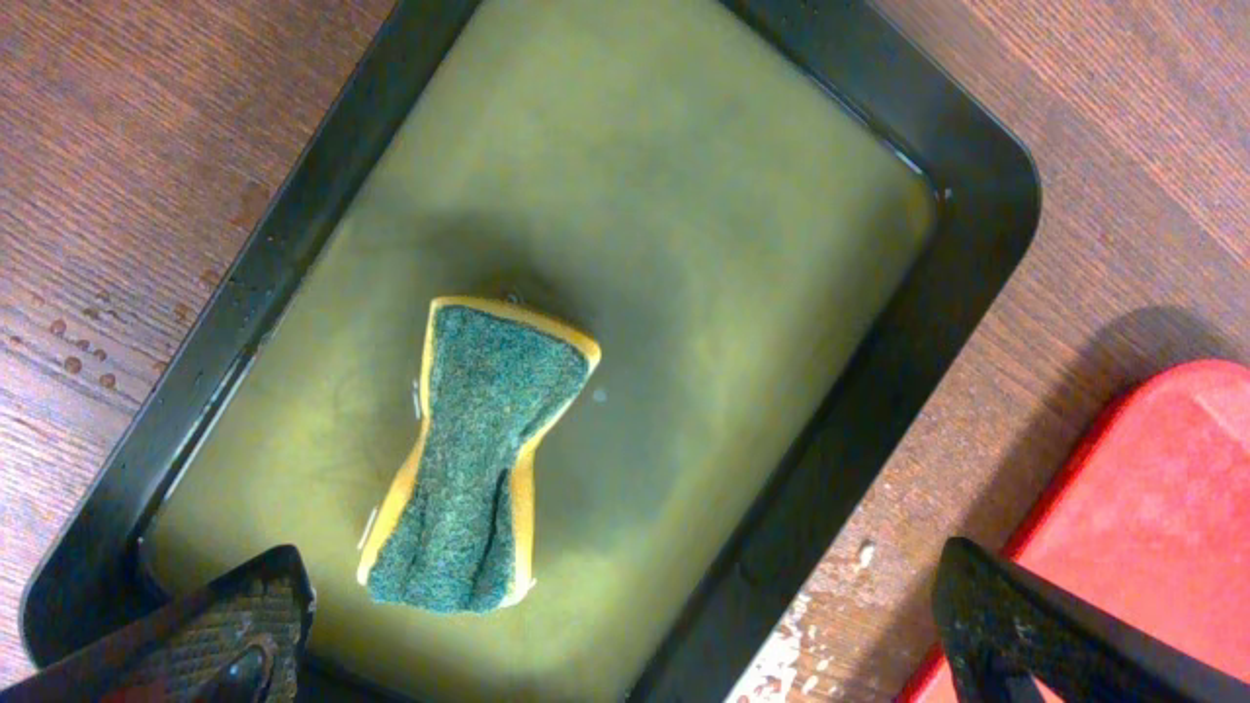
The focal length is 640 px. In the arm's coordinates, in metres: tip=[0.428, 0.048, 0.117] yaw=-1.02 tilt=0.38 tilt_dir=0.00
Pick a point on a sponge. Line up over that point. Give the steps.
Sponge: pixel (510, 362)
Spot straight below the gripper: (555, 421)
Error right in the image ~ -0.013 m
Error up in the image ~ 0.019 m
Image right, in the arm's axes = (cos(yaw), sin(yaw)) = (cos(-1.02), sin(-1.02)) = (0.523, -0.852)
Image up, in the arm's axes = (-sin(yaw), cos(yaw)) = (0.852, 0.523)
Move = error right * image right + error up * image up = -0.013 * (0.523, -0.852) + 0.019 * (0.852, 0.523) = (0.009, 0.021) m
Target = tip + move = (0.428, 0.048) + (0.009, 0.021) = (0.437, 0.069) m
Length of the move = sqrt(0.009**2 + 0.021**2) = 0.023 m
Lined up to begin with (within 0.02 m)? 0.023 >= 0.02, so no
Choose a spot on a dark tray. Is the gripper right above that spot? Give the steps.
Dark tray: pixel (834, 38)
Spot straight below the gripper: (555, 421)
Error right in the image ~ 0.089 m
Error up in the image ~ 0.119 m
Image right, in the arm's axes = (cos(yaw), sin(yaw)) = (cos(-1.02), sin(-1.02)) = (0.523, -0.852)
Image up, in the arm's axes = (-sin(yaw), cos(yaw)) = (0.852, 0.523)
Move = error right * image right + error up * image up = 0.089 * (0.523, -0.852) + 0.119 * (0.852, 0.523) = (0.148, -0.014) m
Target = tip + move = (0.428, 0.048) + (0.148, -0.014) = (0.576, 0.034) m
Length of the move = sqrt(0.148**2 + (-0.014)**2) = 0.149 m
Lined up (within 0.02 m)? 0.149 >= 0.02, so no
